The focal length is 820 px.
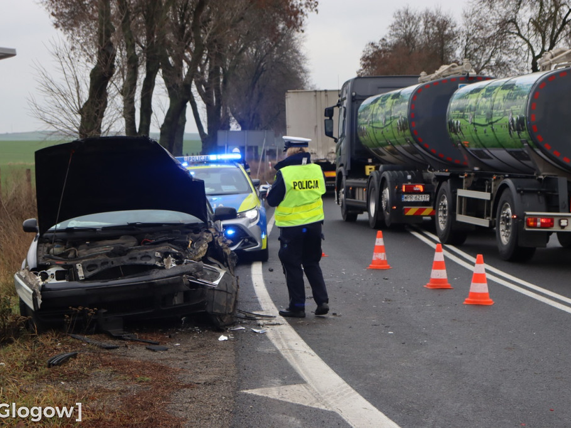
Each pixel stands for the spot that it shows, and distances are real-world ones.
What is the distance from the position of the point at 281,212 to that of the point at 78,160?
7.11ft

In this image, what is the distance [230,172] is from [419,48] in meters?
48.6

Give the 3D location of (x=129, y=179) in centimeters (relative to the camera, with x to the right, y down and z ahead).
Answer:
(-149, -33, 781)

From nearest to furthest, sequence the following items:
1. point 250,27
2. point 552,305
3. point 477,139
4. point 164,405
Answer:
point 164,405 → point 552,305 → point 477,139 → point 250,27

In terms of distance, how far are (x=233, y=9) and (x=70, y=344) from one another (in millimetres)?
24906

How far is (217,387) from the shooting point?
560 centimetres

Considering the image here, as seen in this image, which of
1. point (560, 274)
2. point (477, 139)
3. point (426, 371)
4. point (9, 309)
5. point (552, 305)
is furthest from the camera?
point (477, 139)

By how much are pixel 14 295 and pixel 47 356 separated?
3246mm

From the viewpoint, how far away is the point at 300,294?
8.39 m

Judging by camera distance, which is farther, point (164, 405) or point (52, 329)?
point (52, 329)

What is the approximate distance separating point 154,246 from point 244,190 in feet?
19.9

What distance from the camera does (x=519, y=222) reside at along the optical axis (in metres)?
12.1

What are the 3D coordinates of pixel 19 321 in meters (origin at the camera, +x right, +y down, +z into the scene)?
(-2.36, 0.95, 7.23)

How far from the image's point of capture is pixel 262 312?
862cm

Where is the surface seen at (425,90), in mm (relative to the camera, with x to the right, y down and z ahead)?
(2815, -2494, 16567)

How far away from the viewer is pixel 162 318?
7.49m

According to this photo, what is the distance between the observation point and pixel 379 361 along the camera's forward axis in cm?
654

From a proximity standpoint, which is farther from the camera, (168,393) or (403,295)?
(403,295)

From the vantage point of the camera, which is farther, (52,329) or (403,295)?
(403,295)

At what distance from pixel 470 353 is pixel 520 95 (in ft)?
20.4

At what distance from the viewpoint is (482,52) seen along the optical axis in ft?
125

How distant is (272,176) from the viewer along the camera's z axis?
42276 millimetres

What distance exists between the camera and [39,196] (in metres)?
7.57
